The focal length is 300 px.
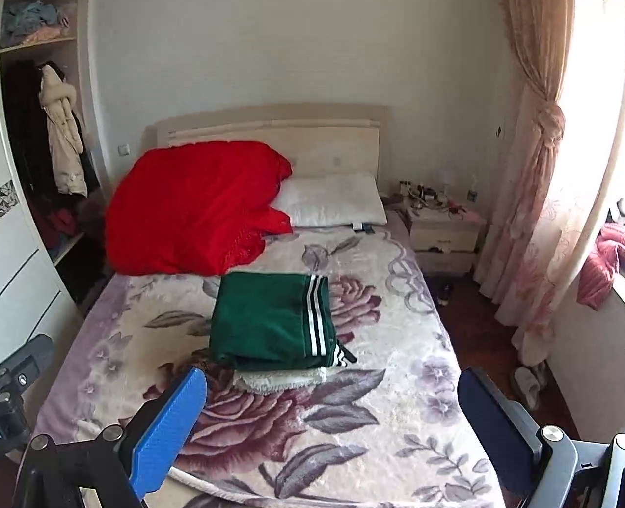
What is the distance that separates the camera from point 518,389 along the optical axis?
1.328 metres

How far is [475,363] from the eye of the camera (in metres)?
1.599

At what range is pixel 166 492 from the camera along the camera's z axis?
1.965 feet

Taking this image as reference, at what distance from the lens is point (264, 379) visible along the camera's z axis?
894 millimetres

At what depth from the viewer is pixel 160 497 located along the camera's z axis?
58.2cm

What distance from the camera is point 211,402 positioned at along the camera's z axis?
0.876 meters
